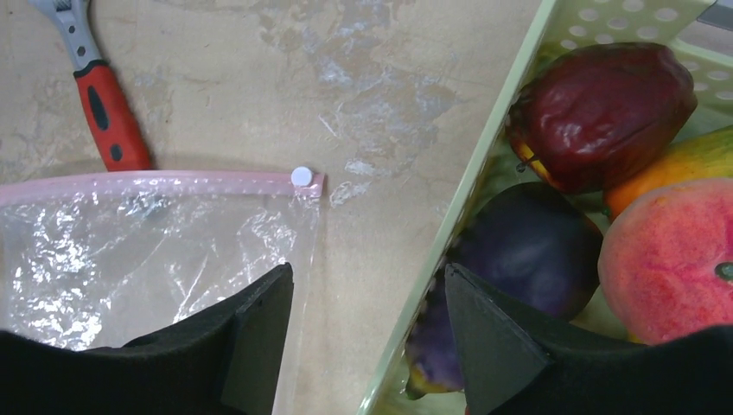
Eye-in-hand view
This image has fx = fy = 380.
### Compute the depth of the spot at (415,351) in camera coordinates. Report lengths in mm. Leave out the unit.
215

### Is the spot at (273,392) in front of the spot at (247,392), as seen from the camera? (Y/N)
N

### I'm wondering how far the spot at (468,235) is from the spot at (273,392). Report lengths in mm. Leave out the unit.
130

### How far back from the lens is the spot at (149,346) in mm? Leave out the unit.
71

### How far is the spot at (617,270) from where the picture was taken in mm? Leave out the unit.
157

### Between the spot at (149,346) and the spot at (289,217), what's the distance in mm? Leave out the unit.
213

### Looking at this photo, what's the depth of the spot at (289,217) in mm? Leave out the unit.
281

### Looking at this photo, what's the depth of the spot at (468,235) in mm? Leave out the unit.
207

